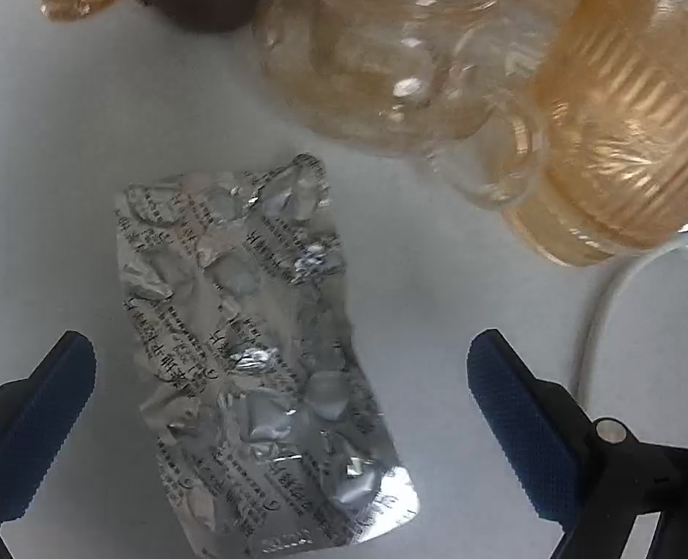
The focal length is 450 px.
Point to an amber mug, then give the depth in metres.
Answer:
(642, 122), 0.106 metres

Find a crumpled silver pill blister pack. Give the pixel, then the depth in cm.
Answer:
[260, 357], 11.8 cm

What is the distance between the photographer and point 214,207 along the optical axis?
0.133 metres

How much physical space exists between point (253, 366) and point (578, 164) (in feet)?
0.381

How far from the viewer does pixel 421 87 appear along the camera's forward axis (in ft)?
0.433

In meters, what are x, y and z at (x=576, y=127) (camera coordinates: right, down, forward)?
(0.075, -0.044, 0.123)

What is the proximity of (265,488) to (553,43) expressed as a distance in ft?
0.502

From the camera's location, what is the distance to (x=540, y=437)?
0.080 meters

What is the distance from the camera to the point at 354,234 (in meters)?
0.149

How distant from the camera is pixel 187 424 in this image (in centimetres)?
11.3

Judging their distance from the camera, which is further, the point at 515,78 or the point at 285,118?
the point at 285,118

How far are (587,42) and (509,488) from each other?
135 mm

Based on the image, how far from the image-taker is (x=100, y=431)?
0.112m

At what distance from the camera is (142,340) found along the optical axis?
0.117 meters

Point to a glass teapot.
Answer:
[370,34]

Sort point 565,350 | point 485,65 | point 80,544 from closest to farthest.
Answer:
1. point 80,544
2. point 485,65
3. point 565,350

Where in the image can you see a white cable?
(649,254)

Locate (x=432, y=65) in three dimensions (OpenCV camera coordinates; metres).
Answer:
(0.029, -0.064, 0.126)

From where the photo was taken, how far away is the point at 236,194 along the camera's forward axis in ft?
0.451

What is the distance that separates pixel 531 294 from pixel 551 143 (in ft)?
0.171
